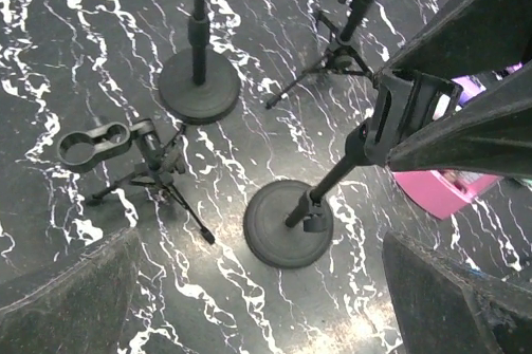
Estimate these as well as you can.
1. Distance the end effector must still advance to come level with the black stand at column 200, row 81? (in inches) Roughly is fine. Digits only.
15
2. Along the tool's pointing axis, how far past the tip is the small tripod at column 110, row 140? (in inches) Roughly is fine. Digits only.
6
3. Looking at the gripper, is the small tripod at column 110, row 140 off to its left or its right?
left
4. In this picture, the black stand at column 200, row 81 is left of the gripper or right?
left
